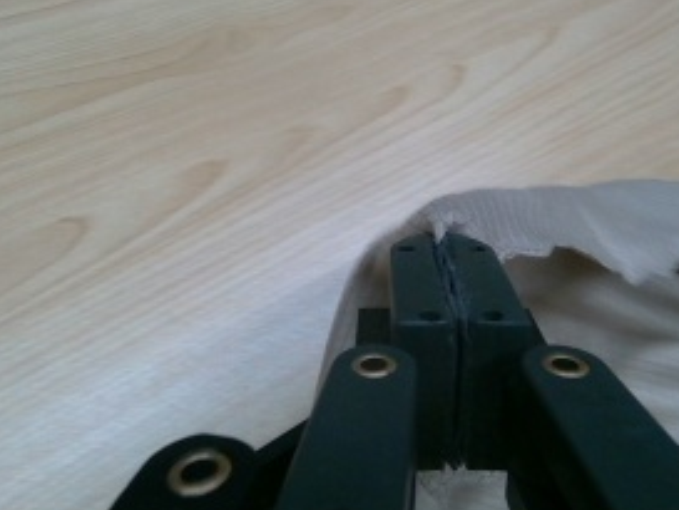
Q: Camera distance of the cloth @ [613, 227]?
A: 6.7 inches
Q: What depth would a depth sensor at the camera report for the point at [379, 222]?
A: 7.6 inches
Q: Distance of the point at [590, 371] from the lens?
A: 2.7 inches
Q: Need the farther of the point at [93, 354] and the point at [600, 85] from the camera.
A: the point at [600, 85]
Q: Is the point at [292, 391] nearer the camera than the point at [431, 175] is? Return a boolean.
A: true
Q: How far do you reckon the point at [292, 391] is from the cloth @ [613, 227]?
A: 4.5 inches
